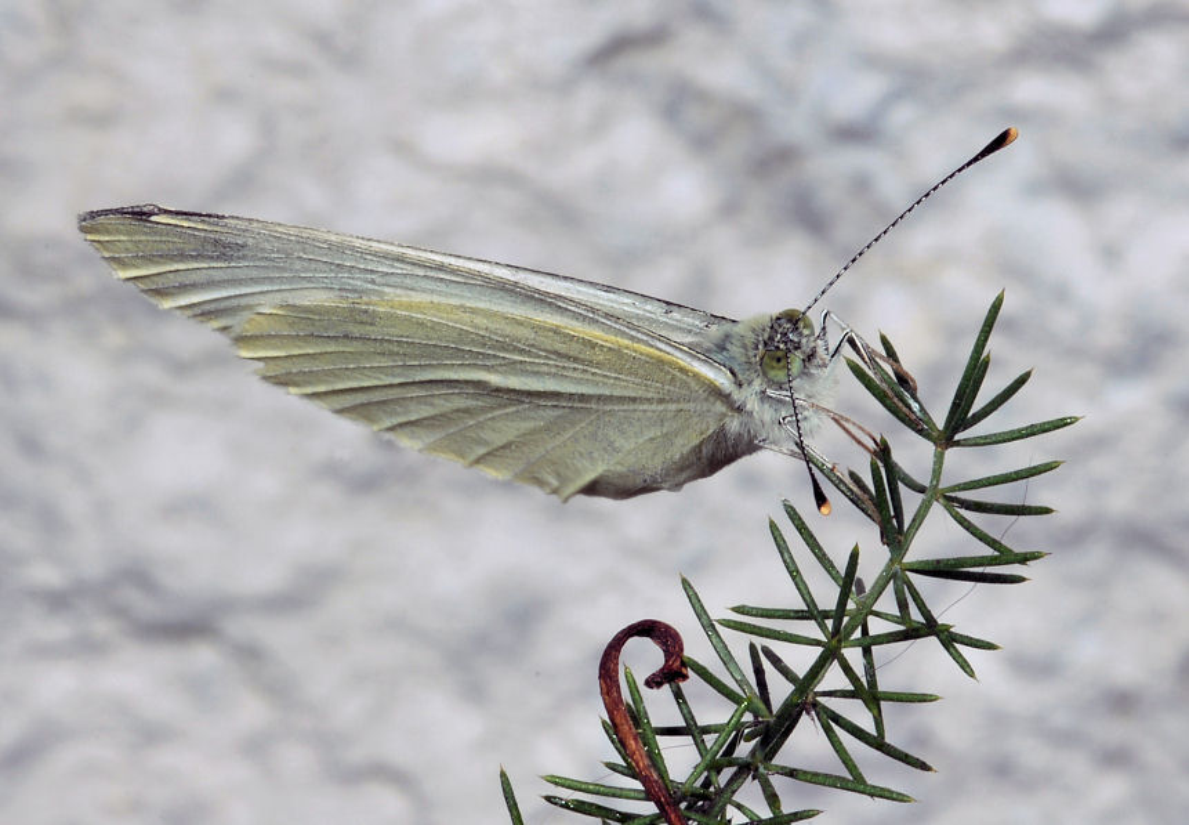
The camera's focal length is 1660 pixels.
How far are the white butterfly located at (x=486, y=351) and the spot at (x=109, y=661) from each other? No need to be exact.
4 centimetres
The spot at (x=109, y=661) nearer to the lens than the white butterfly located at (x=486, y=351)?
(A) No (B) Yes
(A)
What's the depth to the spot at (x=254, y=605)?
(A) 2 centimetres (B) 9 centimetres (C) 3 centimetres (D) 5 centimetres
(B)
How far into the scene is the spot at (x=1040, y=31), counting from the camera?
(A) 17 centimetres (B) 9 centimetres
(B)
Tell me how far into the scene the spot at (x=268, y=601) sits, measured from the camera.
(A) 21 centimetres (B) 14 centimetres (C) 9 centimetres
(C)
How far apart are the spot at (x=1040, y=31) and the spot at (x=268, y=601) in real space, point to point?
(A) 4 centimetres (B) 5 centimetres (C) 7 centimetres
(B)
